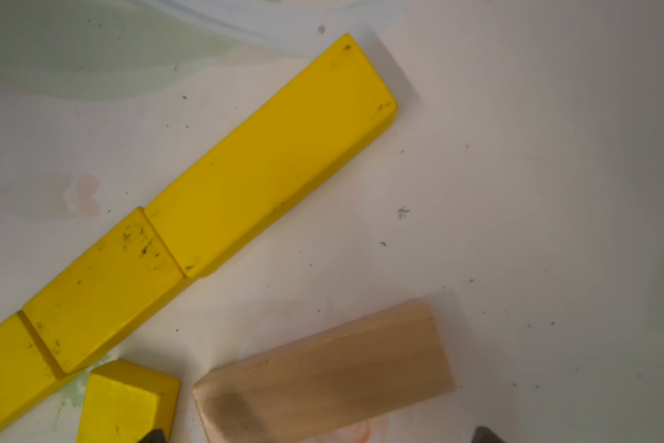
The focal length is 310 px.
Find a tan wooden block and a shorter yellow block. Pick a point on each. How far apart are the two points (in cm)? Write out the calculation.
Tan wooden block: at (364, 369), depth: about 10.8 cm
Shorter yellow block: at (131, 395), depth: about 11.7 cm
Gap across the image: about 8.8 cm
Depth gap = 11.7 - 10.8 = 0.9 cm
Straight-line distance = sqrt(gap across the image^2 + depth gap^2) = sqrt(8.8^2 + 0.9^2) = 8.8 cm
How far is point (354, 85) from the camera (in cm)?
10.7
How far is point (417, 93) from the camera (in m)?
0.122
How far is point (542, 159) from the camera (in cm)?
11.9
